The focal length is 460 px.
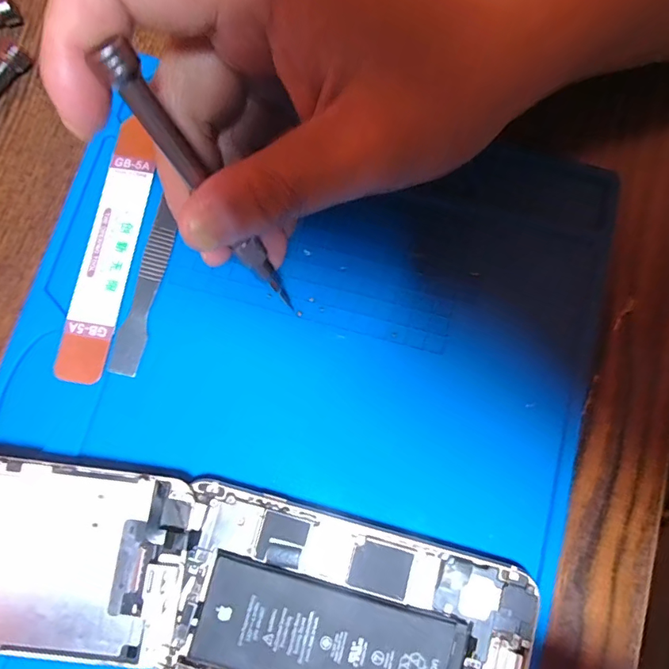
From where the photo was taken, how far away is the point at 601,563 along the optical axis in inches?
6.95

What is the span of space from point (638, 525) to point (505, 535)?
5.4 cm

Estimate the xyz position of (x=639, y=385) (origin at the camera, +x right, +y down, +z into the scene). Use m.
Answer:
(0.126, 0.021, 0.190)

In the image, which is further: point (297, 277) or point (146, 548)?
point (297, 277)

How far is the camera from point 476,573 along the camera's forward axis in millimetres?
169

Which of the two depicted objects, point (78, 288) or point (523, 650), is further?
point (78, 288)

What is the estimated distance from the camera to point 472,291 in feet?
0.630

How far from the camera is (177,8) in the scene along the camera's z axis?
10.9 centimetres

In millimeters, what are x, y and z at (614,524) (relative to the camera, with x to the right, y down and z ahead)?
(110, 74, 180)

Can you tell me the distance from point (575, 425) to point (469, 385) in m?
0.045

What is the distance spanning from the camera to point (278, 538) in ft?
0.558

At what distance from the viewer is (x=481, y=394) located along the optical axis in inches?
7.35

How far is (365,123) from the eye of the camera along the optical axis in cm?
12.7

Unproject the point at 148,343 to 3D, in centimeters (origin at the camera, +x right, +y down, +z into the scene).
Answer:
(-7.6, 0.4, 18.6)

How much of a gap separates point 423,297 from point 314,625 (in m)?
0.131

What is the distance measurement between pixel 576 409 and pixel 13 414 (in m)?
0.225

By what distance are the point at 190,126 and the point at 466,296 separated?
121 mm

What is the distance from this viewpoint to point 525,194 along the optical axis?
0.200 meters

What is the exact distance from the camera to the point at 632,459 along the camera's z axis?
18.4 centimetres

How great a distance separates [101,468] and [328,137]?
0.461ft
